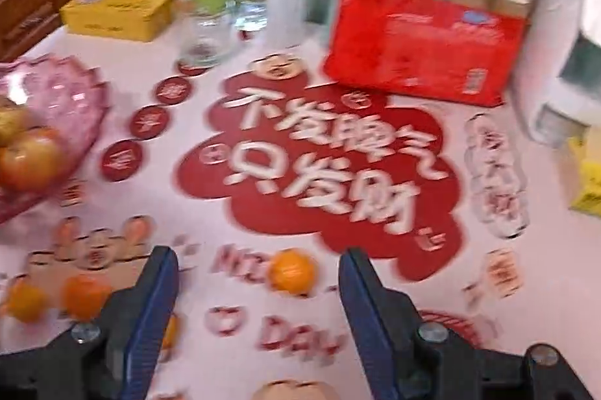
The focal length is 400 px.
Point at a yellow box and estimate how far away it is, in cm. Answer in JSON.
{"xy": [102, 11], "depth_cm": 59.4}
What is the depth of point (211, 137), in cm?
46.7
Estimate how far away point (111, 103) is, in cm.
50.4
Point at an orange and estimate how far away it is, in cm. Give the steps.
Position in the image: (294, 271)
Endpoints: (269, 267), (317, 276)
Size in the image = √((317 − 269)² + (276 − 267)²) = 49 px
Physical size ≈ 4.1 cm
Depth = focal length × physical size / size in the image = 400 × 4.1 / 49 = 33.5 cm
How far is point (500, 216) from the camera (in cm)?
40.1
